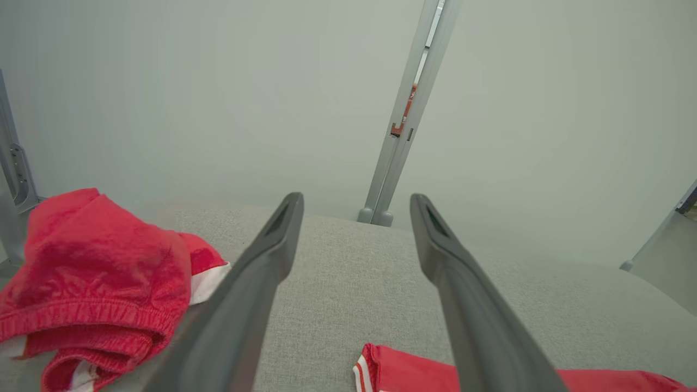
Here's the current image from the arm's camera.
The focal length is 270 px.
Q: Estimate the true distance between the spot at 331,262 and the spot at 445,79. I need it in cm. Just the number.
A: 53.7
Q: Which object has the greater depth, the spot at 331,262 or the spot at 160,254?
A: spot at 331,262
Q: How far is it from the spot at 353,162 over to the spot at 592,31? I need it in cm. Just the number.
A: 66.3
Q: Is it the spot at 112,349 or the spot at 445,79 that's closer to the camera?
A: spot at 112,349
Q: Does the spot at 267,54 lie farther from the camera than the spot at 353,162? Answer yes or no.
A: no
